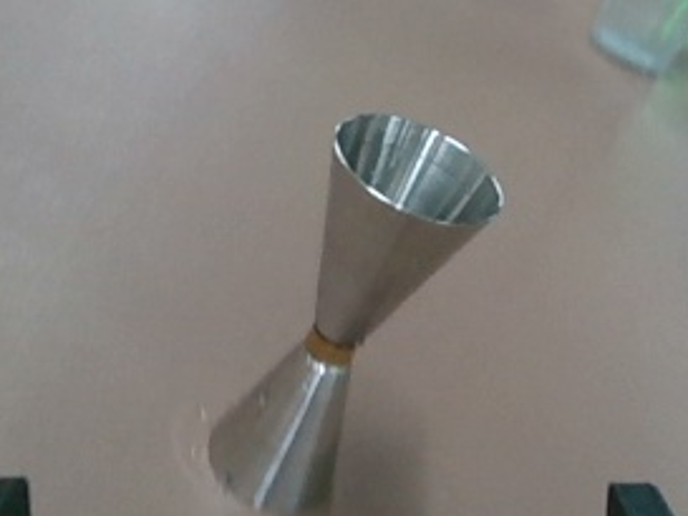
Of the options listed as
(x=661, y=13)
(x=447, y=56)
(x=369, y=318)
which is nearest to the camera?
(x=369, y=318)

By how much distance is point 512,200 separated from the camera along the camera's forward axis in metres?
0.512

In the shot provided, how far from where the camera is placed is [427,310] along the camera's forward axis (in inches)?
16.05

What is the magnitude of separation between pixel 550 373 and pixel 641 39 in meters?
0.435

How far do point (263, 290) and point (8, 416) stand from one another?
4.48 inches

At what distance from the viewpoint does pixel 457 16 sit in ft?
2.295

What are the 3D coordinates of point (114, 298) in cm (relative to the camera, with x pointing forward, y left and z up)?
(34.4, 7.9, -1.3)

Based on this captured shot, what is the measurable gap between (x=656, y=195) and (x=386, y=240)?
1.292 ft

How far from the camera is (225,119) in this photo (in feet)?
1.513

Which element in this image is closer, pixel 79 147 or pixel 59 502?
pixel 59 502

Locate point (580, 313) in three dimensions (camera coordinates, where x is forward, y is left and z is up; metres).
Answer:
(0.452, -0.109, -0.025)

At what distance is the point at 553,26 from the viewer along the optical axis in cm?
76.4

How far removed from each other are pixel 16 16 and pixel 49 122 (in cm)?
8.8

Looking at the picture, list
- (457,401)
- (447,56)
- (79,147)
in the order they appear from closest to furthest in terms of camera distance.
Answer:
(457,401)
(79,147)
(447,56)

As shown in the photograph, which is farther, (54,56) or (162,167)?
(54,56)

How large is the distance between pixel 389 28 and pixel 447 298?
10.43 inches

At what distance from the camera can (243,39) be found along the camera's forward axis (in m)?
0.535

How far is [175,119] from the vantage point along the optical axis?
443 mm

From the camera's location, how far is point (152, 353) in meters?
0.330

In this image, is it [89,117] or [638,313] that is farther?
[638,313]

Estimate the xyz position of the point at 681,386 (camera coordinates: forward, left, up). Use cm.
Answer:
(43.7, -15.0, -5.6)

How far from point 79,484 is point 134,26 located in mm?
282

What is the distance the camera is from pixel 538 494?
35.1cm
